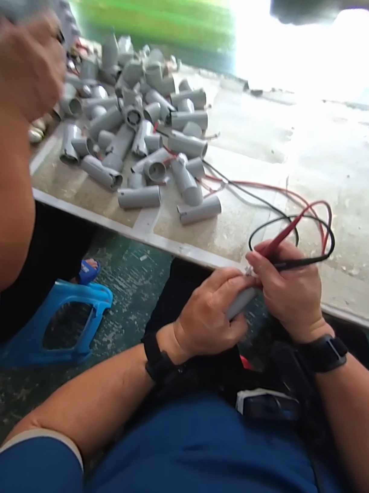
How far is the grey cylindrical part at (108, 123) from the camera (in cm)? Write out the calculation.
Edge pixels: (88, 135), (121, 112)
Actual size ≈ 8.0 cm
Size in pixels = √((121 - 88)² + (135 - 112)²) = 40 px
Focal length ≈ 220 px
Distance from the camera = focal length × actual size / size in pixels = 220 × 8.0 / 40 = 44.0 cm
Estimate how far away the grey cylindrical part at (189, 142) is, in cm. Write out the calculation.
Edge pixels: (167, 139), (206, 152)
Actual size ≈ 8.1 cm
Size in pixels = √((206 - 167)² + (152 - 139)²) = 41 px
Distance from the camera = focal length × actual size / size in pixels = 220 × 8.1 / 41 = 43.5 cm
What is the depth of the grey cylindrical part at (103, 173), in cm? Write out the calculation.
Edge pixels: (81, 160), (120, 185)
Actual size ≈ 9.0 cm
Size in pixels = √((120 - 81)² + (185 - 160)²) = 46 px
Distance from the camera = focal length × actual size / size in pixels = 220 × 9.0 / 46 = 43.0 cm
